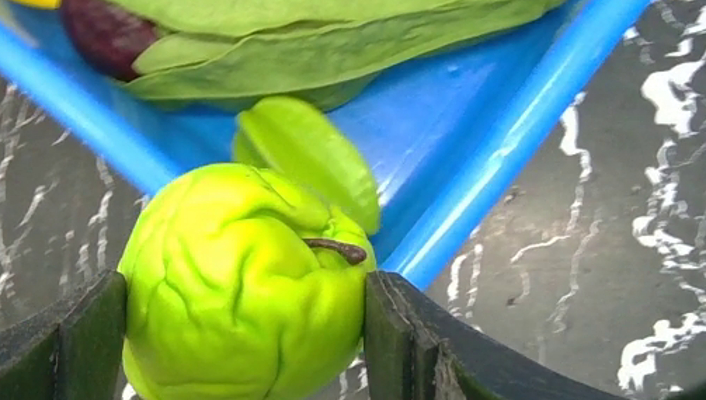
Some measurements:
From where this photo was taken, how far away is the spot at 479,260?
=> It's 0.359 m away.
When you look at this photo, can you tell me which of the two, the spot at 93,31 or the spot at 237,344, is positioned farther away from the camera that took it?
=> Looks like the spot at 93,31.
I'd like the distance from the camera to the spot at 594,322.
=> 0.351 m or so.
